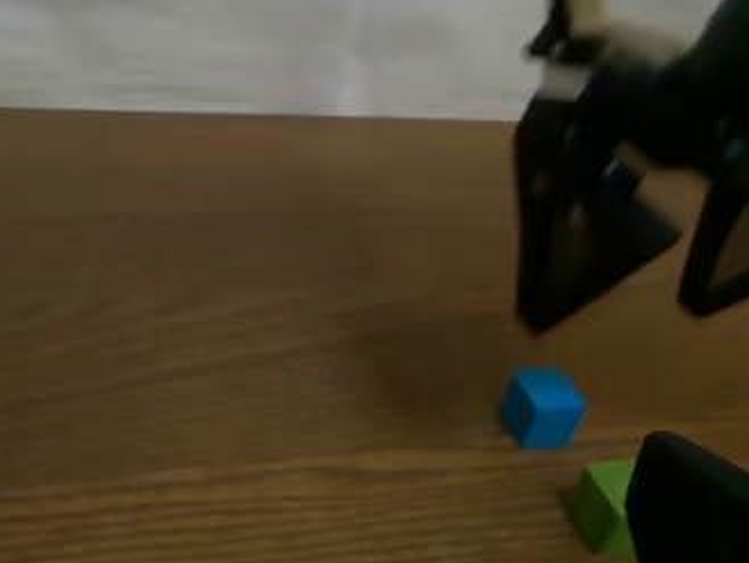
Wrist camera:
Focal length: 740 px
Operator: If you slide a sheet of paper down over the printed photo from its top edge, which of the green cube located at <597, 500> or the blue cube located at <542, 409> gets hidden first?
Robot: The blue cube.
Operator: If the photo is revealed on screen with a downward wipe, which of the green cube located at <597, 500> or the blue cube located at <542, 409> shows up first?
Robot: The blue cube.
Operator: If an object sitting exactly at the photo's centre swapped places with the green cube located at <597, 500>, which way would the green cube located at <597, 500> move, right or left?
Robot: Left.
